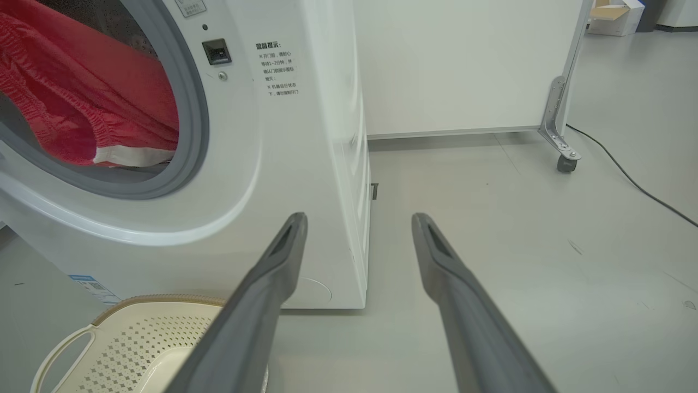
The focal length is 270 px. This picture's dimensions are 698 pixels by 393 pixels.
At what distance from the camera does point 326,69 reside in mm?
251

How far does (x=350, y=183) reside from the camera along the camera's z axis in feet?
1.198
